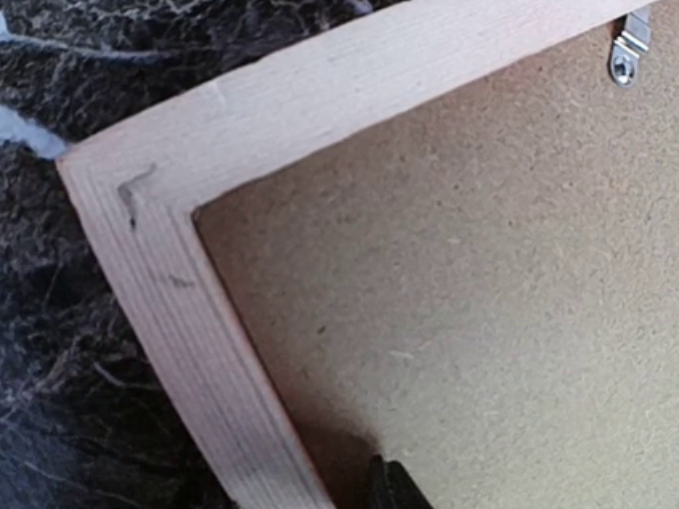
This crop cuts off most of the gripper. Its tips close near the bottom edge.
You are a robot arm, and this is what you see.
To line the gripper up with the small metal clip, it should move 3 inches right and 3 inches up.
